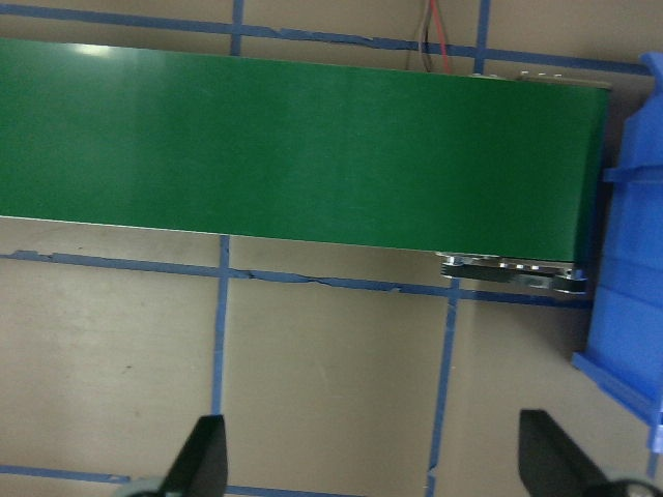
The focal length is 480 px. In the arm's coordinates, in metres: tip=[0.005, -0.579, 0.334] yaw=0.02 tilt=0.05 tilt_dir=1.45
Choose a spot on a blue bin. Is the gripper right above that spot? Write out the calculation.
Blue bin: at (623, 357)
Spot straight below the gripper: (344, 284)
Gap right in the image ≈ 0.251 m
Gap up in the image ≈ -0.063 m
Image right, in the arm's axes = (cos(yaw), sin(yaw)) = (cos(0.02), sin(0.02)) = (1.000, 0.020)
Image up, in the arm's axes = (-sin(yaw), cos(yaw)) = (-0.020, 1.000)
Move = gap right × image right + gap up × image up = 0.251 × (1.000, 0.020) + (-0.063) × (-0.020, 1.000) = (0.252, -0.058) m
Goal = tip + move = (0.005, -0.579) + (0.252, -0.058) = (0.257, -0.637) m
Distance to move = √(0.252² + (-0.058)²) = 0.259 m
Lined up (within 0.02 m)? 0.259 ≥ 0.02, so no
